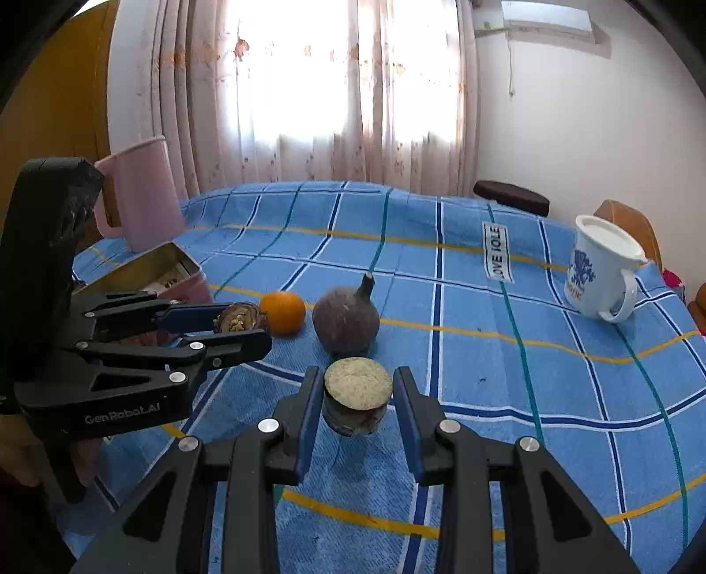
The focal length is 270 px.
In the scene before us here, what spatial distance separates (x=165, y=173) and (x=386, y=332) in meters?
0.51

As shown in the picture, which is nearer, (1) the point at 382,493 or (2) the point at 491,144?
(1) the point at 382,493

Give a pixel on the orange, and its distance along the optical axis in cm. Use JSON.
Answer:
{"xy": [282, 312], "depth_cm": 20.9}

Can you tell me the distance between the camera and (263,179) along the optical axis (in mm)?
1084

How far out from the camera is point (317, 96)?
1026mm

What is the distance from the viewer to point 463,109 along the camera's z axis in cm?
162.5

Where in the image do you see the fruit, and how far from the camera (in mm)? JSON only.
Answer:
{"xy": [240, 317], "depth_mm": 153}

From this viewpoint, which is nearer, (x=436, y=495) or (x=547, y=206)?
(x=436, y=495)

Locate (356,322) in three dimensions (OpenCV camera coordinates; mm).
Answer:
(0, 12, 183)

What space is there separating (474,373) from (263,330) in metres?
0.14

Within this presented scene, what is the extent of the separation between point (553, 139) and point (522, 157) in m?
0.36

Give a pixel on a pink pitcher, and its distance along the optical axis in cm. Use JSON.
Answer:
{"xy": [139, 205], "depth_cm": 36.1}

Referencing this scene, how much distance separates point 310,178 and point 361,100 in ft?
1.66

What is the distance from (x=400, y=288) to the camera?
273 mm

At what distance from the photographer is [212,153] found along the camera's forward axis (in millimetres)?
871

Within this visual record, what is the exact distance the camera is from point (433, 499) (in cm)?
11.1

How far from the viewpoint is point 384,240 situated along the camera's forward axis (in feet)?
1.17

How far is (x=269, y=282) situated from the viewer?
0.938 feet

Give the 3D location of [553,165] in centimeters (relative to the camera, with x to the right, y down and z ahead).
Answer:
(160.5, -112.6, 154.0)

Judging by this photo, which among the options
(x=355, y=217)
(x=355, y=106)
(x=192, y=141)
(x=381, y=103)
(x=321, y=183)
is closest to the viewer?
(x=355, y=217)
